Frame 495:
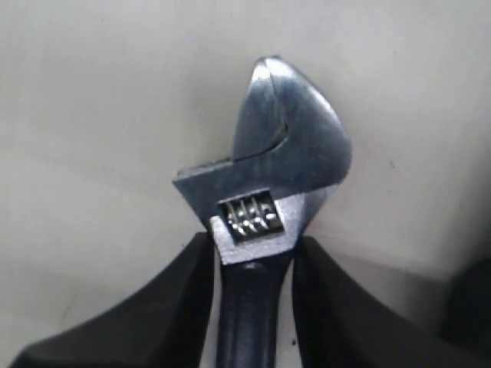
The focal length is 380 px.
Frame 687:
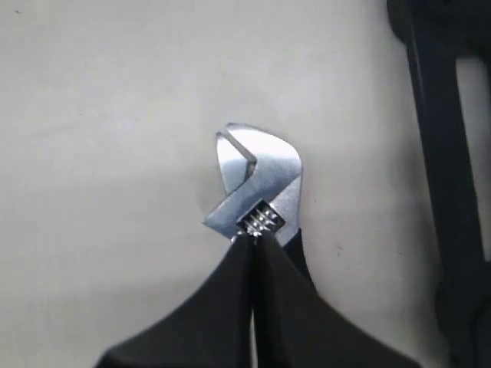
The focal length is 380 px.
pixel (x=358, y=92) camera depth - 0.17 m
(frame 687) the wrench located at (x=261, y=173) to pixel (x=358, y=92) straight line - 0.06 m
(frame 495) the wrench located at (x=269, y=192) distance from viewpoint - 0.11 m
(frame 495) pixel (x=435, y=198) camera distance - 0.13 m
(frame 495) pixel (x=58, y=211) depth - 0.13 m
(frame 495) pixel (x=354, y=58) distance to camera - 0.12 m
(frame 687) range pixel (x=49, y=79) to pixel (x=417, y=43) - 0.15 m
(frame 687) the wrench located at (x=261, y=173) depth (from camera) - 0.16 m
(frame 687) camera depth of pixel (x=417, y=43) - 0.14 m
